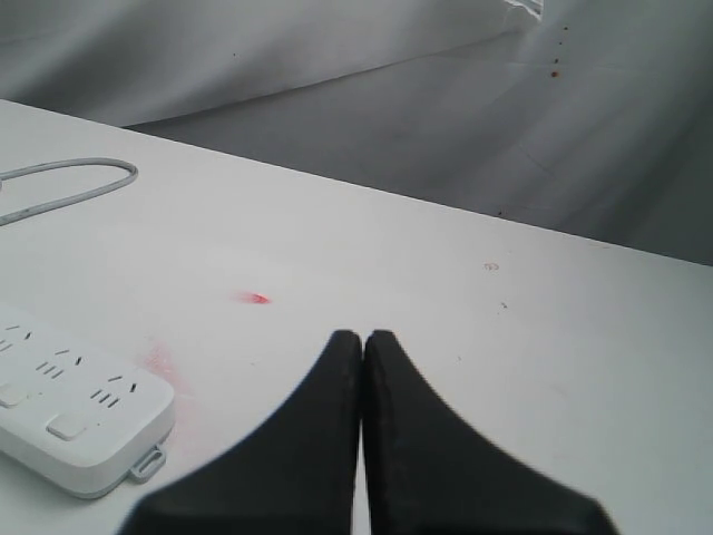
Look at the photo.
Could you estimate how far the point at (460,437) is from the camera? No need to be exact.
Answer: That's 7 cm.
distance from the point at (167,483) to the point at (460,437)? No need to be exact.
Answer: Straight line: 25 cm.
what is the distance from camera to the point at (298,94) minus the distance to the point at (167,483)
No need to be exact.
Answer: It's 69 cm farther away.
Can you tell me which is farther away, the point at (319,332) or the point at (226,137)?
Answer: The point at (226,137) is further.
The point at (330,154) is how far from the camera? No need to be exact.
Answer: 101 cm or so.
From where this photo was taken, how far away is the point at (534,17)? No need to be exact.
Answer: It's 89 cm away.
